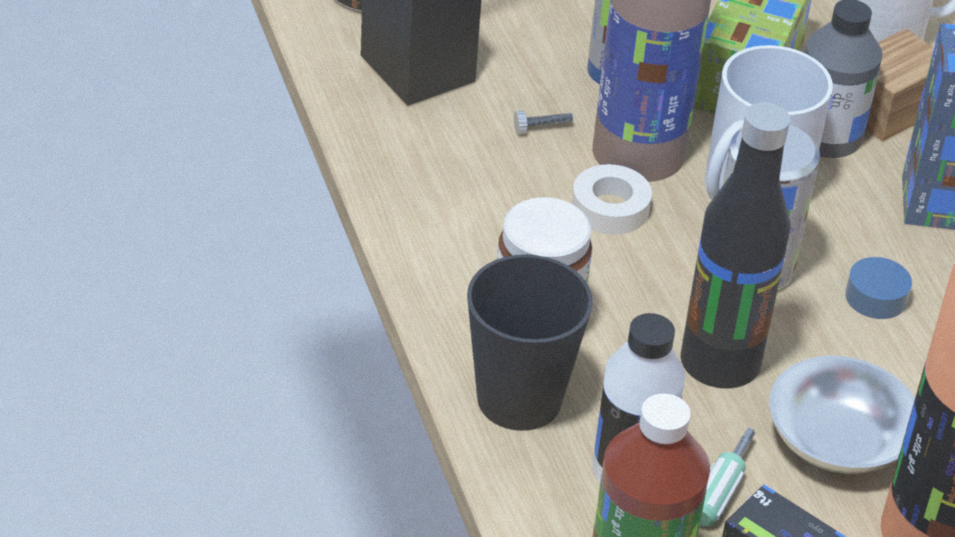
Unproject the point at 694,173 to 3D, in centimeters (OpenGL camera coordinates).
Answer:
(17.4, 7.6, -177.9)

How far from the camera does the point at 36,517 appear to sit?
2604 millimetres

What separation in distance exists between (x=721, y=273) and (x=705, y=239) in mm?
26

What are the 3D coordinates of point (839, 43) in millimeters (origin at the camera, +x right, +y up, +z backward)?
(285, 177, -1741)

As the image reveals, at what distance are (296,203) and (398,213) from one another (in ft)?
4.334

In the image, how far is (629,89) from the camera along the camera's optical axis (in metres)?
1.709

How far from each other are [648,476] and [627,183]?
0.414 metres

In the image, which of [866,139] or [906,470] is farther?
[866,139]

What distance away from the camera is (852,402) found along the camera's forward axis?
159.5cm

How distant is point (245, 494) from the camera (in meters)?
2.648

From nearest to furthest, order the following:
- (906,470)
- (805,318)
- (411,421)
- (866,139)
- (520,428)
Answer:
(906,470)
(520,428)
(805,318)
(866,139)
(411,421)

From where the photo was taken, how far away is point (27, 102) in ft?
10.345

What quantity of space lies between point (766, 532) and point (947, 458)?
0.426ft

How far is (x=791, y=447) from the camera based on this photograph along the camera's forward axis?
1533mm

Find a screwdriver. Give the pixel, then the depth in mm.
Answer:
(724, 479), 1514 mm

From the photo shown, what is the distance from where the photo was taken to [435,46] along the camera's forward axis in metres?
1.791

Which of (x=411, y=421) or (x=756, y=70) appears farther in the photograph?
(x=411, y=421)

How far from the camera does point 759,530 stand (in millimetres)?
1461
